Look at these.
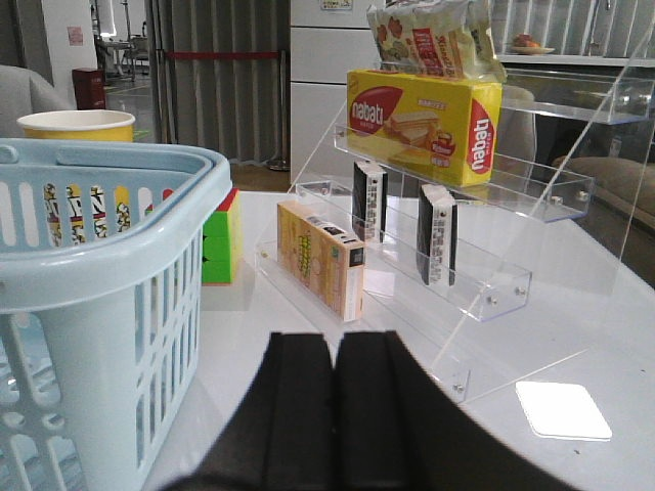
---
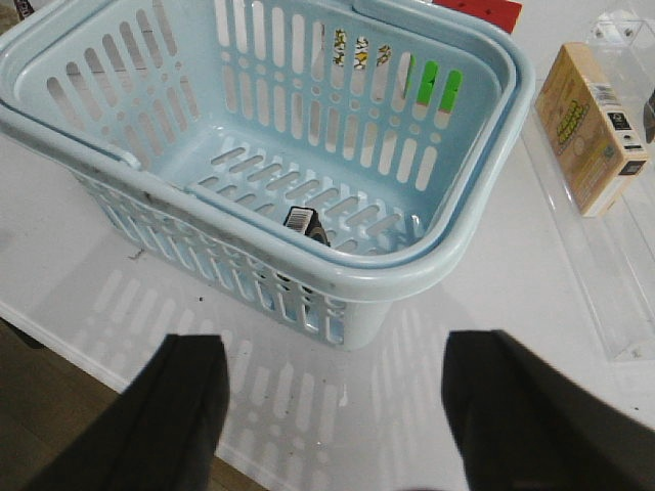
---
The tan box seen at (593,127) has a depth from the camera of 0.458 meters.
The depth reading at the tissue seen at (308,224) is 0.400 meters.
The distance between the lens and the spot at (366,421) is 0.382 meters.
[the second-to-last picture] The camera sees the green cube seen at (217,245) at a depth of 0.561 meters.
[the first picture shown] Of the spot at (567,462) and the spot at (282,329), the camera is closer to the spot at (567,462).
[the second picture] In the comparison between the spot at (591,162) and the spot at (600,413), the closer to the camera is the spot at (600,413).
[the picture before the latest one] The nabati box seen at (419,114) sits 0.487 meters from the camera.
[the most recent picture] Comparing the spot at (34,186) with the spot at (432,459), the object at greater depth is the spot at (34,186).
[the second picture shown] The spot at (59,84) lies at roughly 0.366 meters from the camera.
